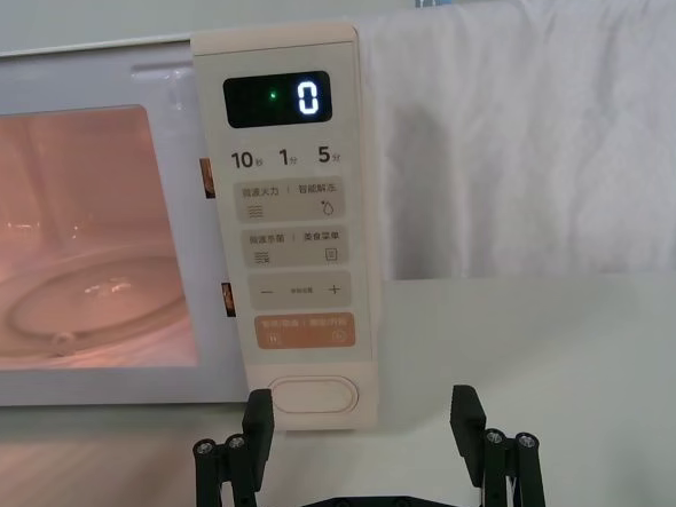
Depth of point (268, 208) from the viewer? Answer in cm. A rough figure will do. 24 cm
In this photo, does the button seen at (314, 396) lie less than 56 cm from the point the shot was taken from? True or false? True
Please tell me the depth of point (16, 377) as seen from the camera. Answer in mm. 329 mm
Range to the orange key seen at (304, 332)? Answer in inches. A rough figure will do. 11 in
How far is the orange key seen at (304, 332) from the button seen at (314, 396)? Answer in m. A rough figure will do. 0.05 m
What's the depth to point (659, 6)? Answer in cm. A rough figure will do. 49 cm
